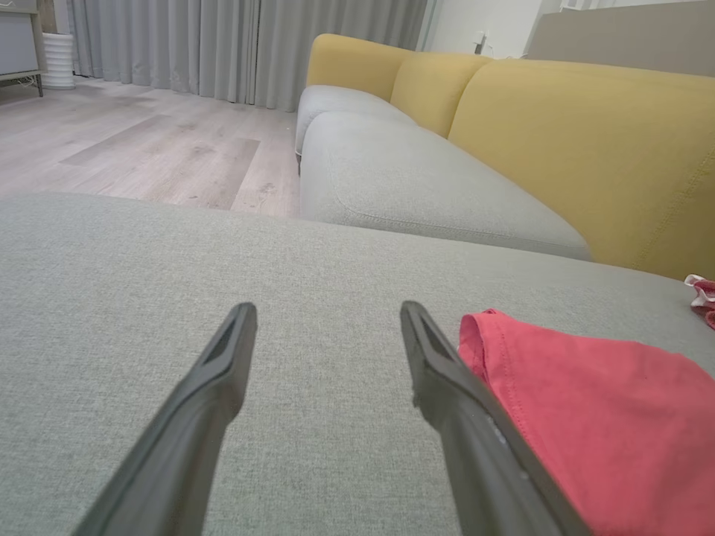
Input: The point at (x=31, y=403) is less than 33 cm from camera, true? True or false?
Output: true
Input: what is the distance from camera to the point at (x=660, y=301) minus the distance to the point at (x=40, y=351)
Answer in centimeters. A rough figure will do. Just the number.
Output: 27
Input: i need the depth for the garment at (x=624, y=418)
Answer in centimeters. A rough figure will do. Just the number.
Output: 22
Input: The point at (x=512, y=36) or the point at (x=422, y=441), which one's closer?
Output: point at (x=422, y=441)
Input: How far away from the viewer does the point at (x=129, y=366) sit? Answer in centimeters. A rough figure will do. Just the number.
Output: 21
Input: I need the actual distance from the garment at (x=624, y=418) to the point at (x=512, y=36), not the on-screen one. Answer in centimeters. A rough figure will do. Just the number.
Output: 215
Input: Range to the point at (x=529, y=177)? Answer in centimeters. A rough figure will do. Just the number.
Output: 107
